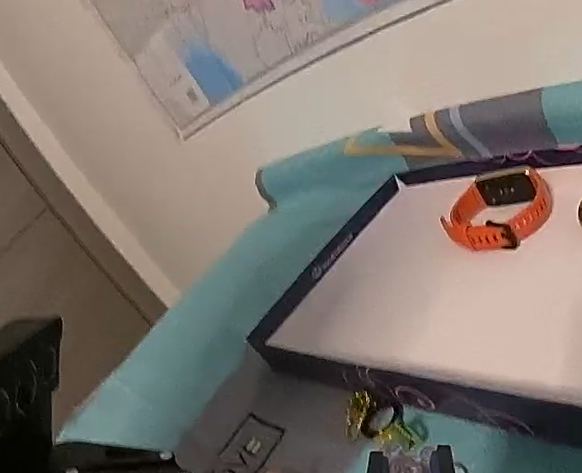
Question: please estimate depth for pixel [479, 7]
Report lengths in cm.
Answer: 35.3 cm

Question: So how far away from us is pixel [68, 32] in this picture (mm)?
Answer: 885 mm

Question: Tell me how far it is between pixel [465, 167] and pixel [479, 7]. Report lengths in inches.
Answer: 5.3 in

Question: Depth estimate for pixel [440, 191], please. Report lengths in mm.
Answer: 373 mm

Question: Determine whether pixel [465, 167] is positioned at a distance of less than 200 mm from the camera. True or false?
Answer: false

